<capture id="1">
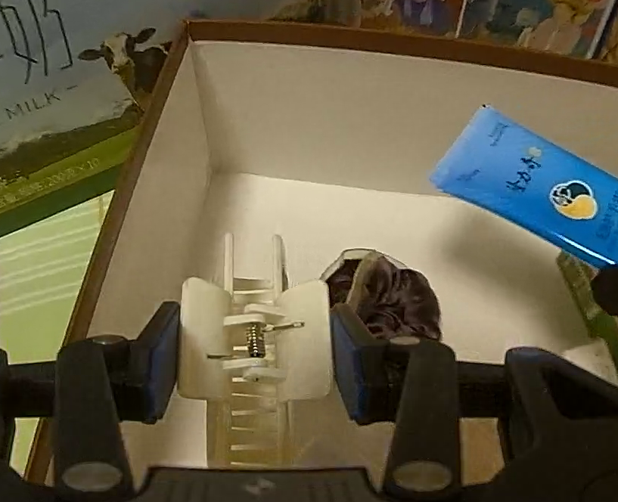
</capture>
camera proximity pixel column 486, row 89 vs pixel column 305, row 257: Pixel column 486, row 89.
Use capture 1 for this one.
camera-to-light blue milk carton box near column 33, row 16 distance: 8.2 in.
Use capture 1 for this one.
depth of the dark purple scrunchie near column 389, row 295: 10.2 in.
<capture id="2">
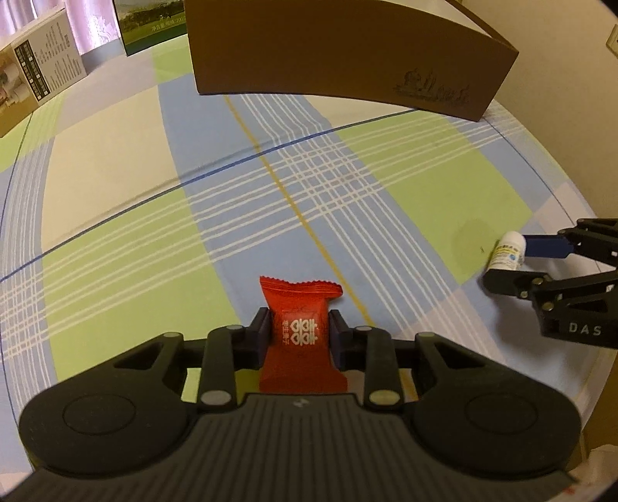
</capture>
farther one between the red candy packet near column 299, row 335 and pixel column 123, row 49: Pixel column 123, row 49.
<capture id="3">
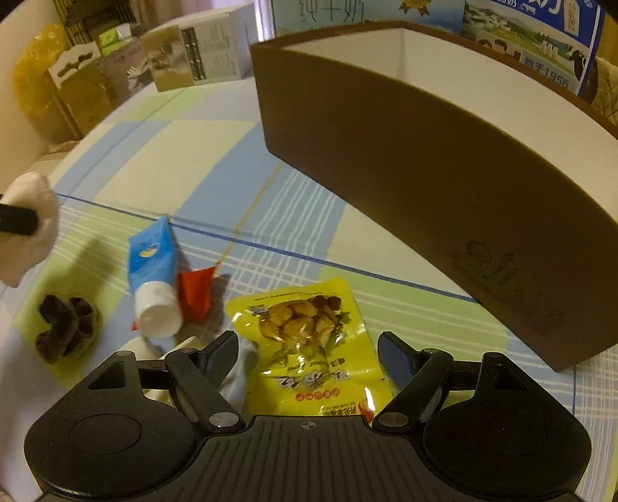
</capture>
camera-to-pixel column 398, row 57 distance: 12.3 in.
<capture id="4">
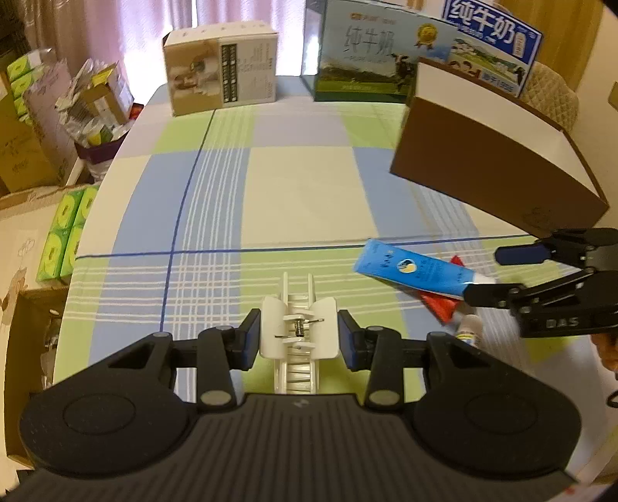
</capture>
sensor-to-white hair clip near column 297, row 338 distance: 5.7 in.
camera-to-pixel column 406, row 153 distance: 13.3 in.
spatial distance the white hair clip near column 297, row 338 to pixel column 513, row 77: 26.8 in.
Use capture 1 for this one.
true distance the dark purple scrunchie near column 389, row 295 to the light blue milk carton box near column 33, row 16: 8.0 in.
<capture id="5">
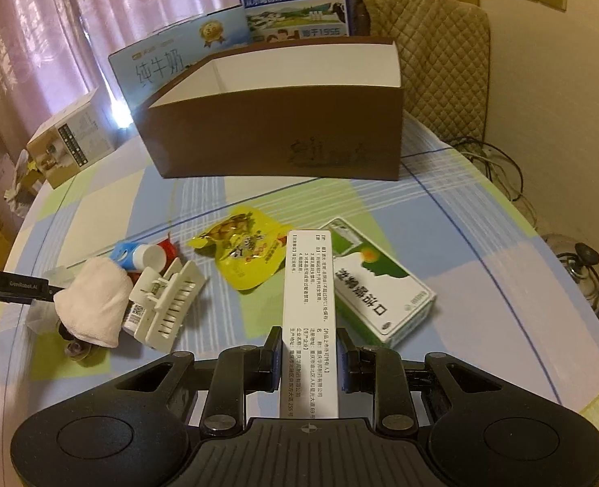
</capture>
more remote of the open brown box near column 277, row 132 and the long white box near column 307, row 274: The open brown box.
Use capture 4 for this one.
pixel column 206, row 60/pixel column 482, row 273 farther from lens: Pixel column 206, row 60.
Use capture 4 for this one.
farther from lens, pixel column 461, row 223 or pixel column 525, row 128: Pixel column 525, row 128.
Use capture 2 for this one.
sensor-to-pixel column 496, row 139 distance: 11.1 in.
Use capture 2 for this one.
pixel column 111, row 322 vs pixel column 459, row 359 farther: Pixel column 111, row 322.
